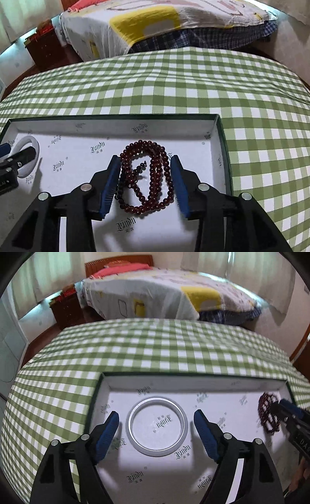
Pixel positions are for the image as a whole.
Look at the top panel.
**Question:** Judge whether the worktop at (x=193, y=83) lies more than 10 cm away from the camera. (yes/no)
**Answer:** Yes.

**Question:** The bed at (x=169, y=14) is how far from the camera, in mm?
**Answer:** Close to 347 mm.

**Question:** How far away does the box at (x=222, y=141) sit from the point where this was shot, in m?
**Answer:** Estimated at 0.117 m.

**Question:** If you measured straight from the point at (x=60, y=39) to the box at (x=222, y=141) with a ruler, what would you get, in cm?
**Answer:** The distance is about 227.0 cm.

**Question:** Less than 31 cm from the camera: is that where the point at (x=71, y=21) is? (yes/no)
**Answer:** No.

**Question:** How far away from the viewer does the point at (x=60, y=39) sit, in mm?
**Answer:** The camera is 1468 mm from the point at (x=60, y=39).

